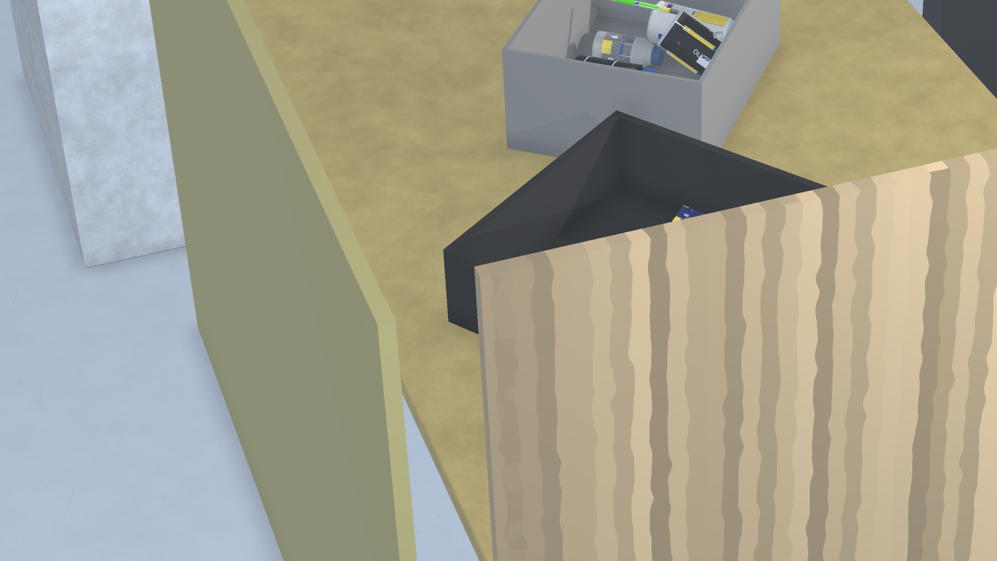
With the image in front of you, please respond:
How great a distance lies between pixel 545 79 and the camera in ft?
11.830

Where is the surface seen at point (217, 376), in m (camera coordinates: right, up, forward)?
(-0.484, -0.166, 4.321)

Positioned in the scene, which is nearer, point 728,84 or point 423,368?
point 423,368

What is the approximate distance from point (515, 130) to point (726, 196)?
0.363 meters

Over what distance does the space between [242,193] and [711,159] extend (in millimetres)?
649

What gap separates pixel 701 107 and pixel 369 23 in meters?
0.705

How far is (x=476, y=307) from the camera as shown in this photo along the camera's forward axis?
3.326 m

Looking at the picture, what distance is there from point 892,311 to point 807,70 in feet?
3.457

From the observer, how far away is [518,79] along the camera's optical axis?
362.4cm

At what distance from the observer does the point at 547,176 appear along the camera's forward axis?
3.439 m

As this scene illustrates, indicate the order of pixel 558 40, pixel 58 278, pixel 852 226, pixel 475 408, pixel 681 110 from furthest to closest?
pixel 58 278 → pixel 558 40 → pixel 681 110 → pixel 475 408 → pixel 852 226

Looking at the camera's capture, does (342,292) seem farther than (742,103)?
No

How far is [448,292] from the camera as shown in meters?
3.346

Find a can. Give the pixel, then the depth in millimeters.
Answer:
(689,43), 3755 millimeters

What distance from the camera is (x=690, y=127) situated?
3560 mm

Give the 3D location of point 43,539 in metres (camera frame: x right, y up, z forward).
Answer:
(-0.730, -0.417, 4.031)

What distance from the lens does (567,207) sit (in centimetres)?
351.1

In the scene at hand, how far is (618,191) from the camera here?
141.66 inches
